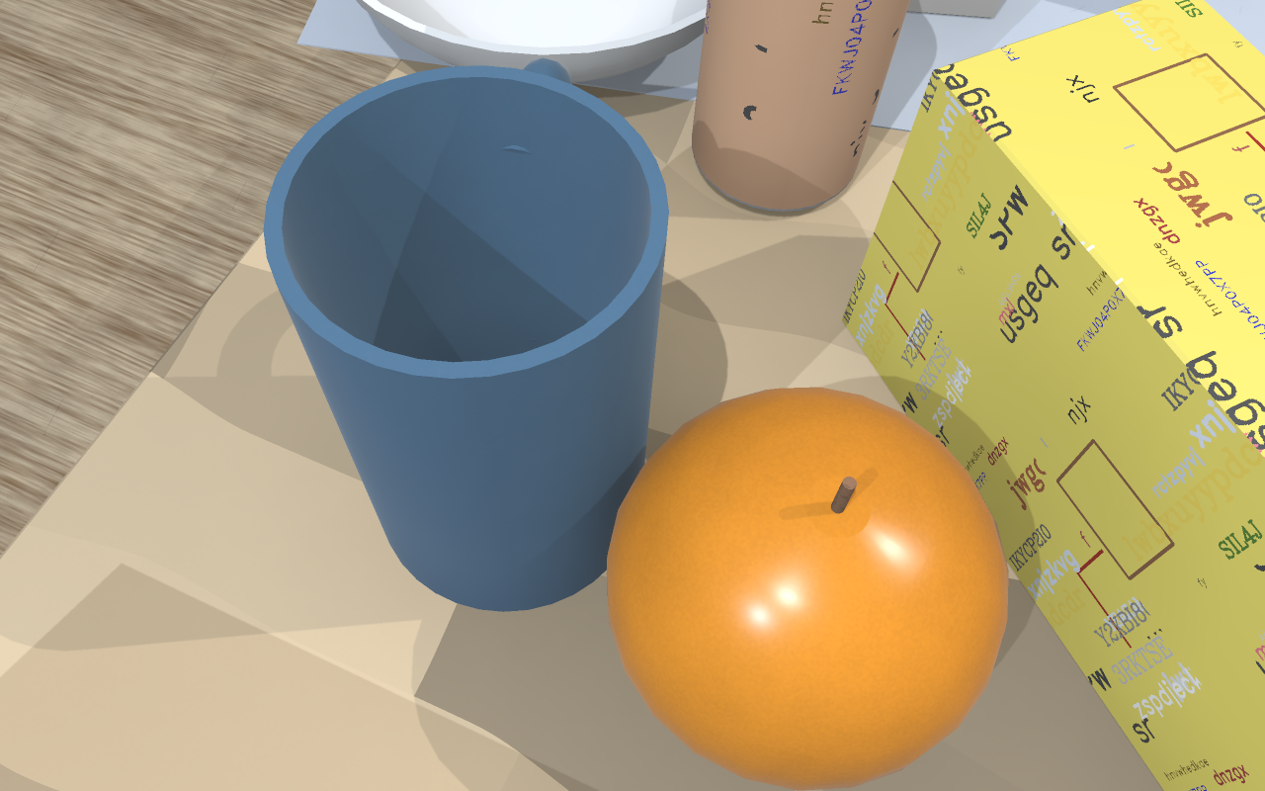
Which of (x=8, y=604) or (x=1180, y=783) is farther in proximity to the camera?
(x=8, y=604)

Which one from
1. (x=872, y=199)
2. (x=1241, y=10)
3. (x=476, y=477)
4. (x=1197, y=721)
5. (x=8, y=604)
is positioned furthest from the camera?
(x=1241, y=10)

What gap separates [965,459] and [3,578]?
241 mm

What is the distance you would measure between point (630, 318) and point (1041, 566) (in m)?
0.139

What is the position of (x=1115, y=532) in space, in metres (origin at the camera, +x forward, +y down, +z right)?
(0.222, 0.029, 0.102)

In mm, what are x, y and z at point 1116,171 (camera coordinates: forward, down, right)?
(208, -45, 96)

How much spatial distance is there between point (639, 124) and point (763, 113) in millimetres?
65

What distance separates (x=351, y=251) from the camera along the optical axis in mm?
212

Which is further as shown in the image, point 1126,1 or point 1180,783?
point 1126,1

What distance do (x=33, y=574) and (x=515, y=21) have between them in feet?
0.739

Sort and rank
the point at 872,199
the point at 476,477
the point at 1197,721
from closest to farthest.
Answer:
the point at 476,477 < the point at 1197,721 < the point at 872,199

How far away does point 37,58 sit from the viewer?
1490 mm

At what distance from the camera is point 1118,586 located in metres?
0.228

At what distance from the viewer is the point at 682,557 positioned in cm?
19.4

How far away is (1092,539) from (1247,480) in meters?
0.051

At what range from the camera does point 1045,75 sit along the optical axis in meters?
0.222

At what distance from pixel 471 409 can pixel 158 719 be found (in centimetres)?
13.1

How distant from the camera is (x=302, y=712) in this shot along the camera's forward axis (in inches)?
9.58

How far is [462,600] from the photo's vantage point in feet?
0.835

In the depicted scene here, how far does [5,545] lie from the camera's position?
1124 millimetres

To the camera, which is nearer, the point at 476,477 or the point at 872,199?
the point at 476,477

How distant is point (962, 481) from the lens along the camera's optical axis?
8.07 inches

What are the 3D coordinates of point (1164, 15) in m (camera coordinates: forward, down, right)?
(0.232, -0.084, 0.118)
